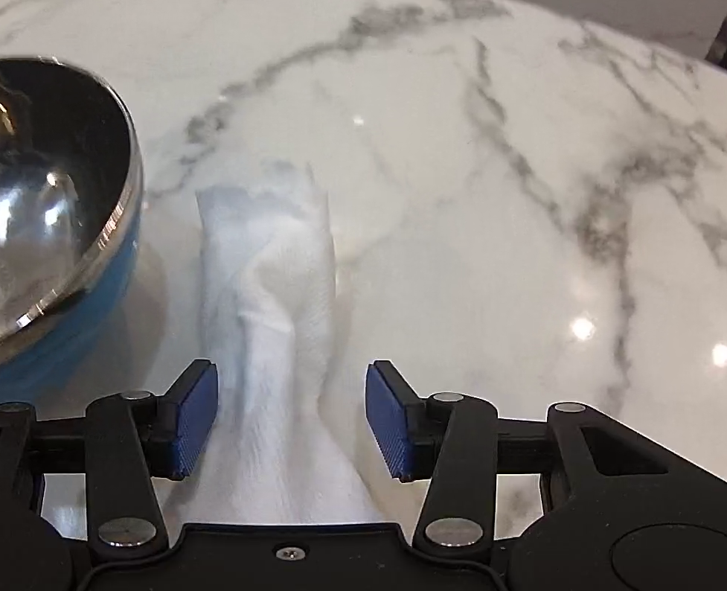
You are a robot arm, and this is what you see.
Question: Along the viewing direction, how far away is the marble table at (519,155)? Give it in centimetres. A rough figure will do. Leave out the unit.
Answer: 28

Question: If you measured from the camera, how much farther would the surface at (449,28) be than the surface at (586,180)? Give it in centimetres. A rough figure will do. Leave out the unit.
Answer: 7

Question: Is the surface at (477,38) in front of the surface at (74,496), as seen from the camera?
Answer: No

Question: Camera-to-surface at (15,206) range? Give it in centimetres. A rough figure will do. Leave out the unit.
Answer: 17

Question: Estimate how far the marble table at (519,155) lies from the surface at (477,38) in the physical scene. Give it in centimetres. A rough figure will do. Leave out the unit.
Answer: 12

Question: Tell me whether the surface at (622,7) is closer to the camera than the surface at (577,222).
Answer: No

